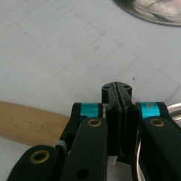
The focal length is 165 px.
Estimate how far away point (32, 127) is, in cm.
10.4
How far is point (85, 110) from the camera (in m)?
0.083
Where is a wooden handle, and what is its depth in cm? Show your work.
Pixel: (9, 121)
Endpoints: (2, 136), (10, 103)
Size in pixels = √((10 - 2)² + (136 - 103)²) = 34 px
Actual size ≈ 2.2 cm
Distance = focal length · actual size / size in pixels = 165 · 2.2 / 34 = 10.7 cm
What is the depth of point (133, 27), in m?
0.149
